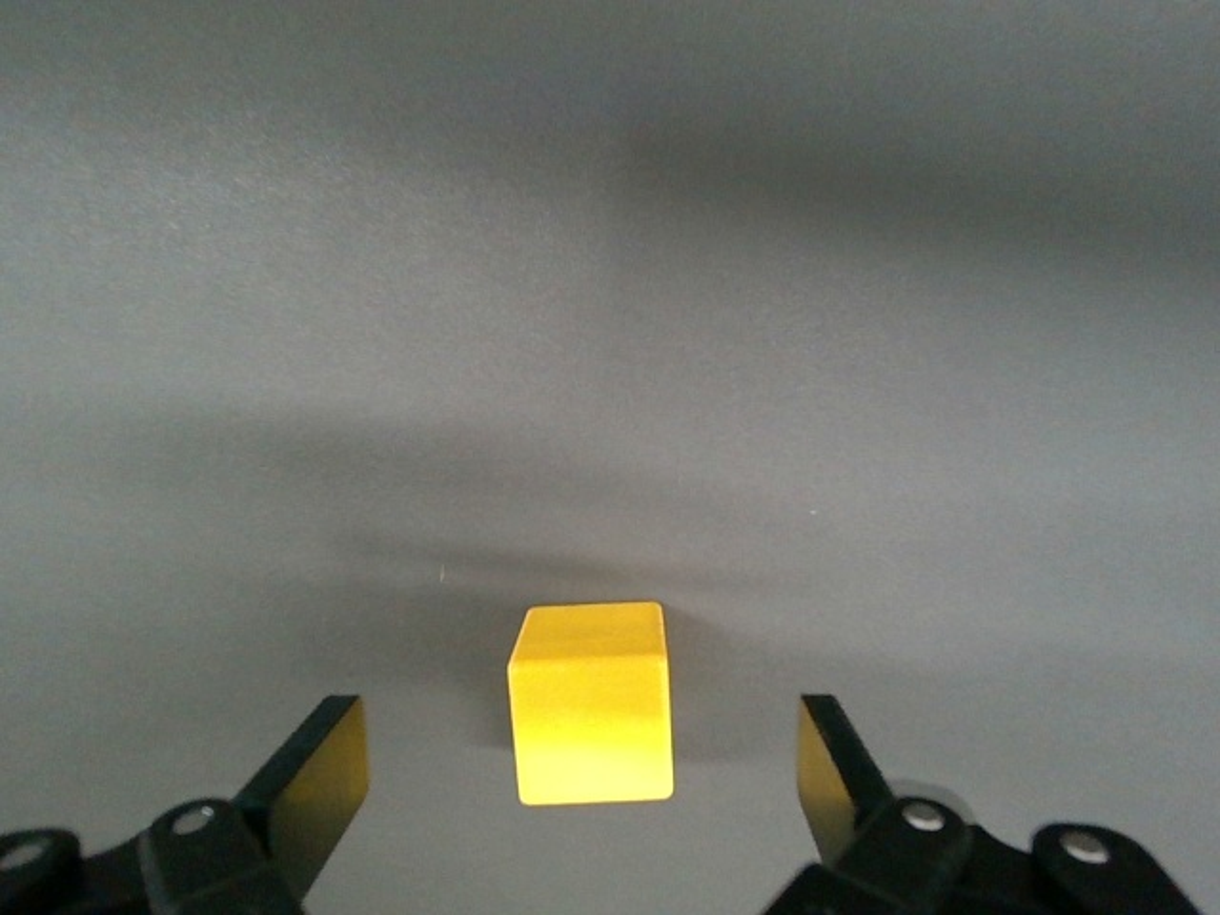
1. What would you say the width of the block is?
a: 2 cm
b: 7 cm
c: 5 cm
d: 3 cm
c: 5 cm
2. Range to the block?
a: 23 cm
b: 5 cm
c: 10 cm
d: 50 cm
a: 23 cm
